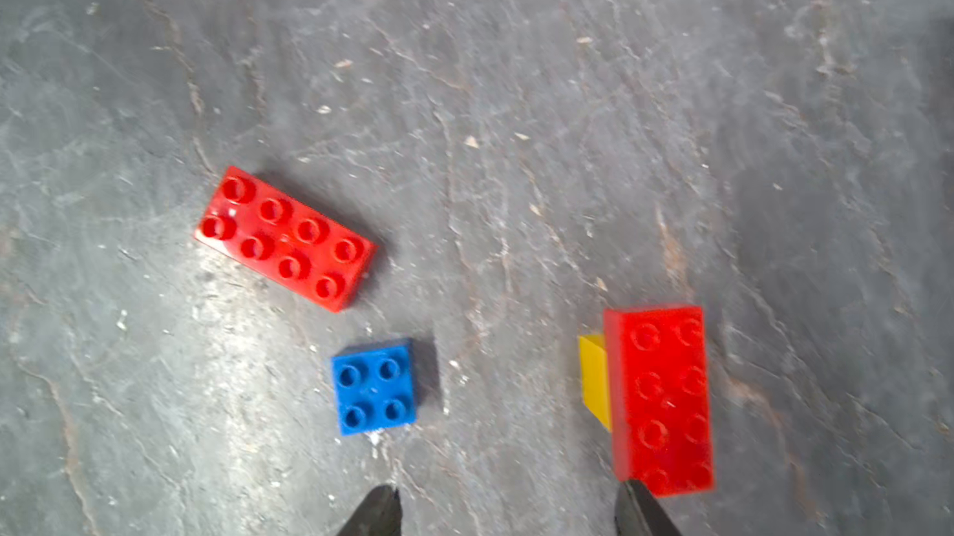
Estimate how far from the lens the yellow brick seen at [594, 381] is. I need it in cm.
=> ~19.3 cm
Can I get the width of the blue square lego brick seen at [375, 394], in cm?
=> ~3.2 cm
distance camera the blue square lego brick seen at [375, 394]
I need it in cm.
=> ~18.3 cm
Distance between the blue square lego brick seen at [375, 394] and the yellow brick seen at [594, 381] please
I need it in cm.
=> ~9.5 cm
